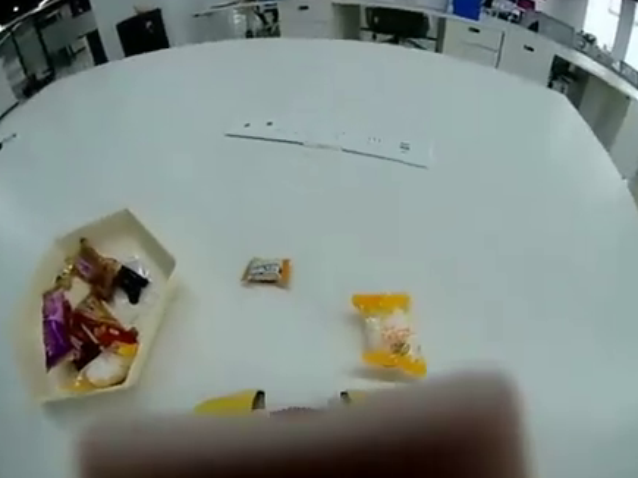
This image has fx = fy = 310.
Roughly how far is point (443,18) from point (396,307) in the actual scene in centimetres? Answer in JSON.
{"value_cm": 215}
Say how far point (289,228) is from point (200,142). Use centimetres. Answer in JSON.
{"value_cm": 23}
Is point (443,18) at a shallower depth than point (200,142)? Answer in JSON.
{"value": false}
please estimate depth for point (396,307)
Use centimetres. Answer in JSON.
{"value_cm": 23}
